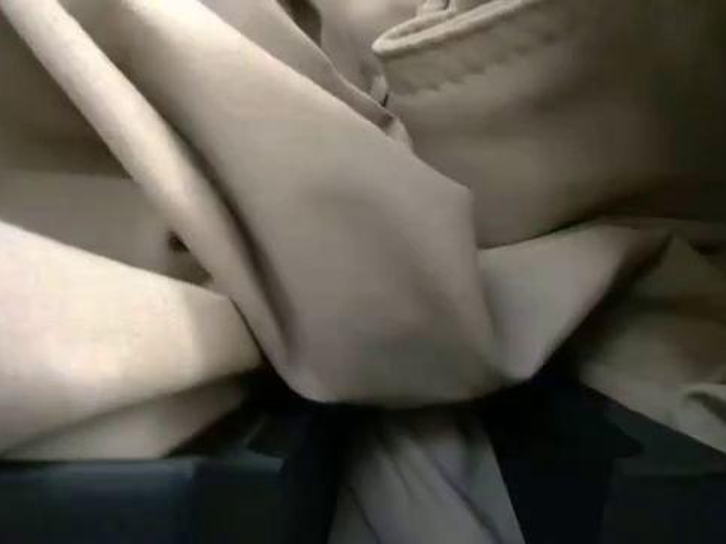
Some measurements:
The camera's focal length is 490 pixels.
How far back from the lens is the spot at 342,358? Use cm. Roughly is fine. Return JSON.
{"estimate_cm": 8}

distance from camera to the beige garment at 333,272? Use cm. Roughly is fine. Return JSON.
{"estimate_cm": 8}

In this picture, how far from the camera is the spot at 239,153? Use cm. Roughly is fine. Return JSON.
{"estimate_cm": 7}

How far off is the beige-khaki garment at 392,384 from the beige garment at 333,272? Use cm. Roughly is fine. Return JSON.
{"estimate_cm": 2}

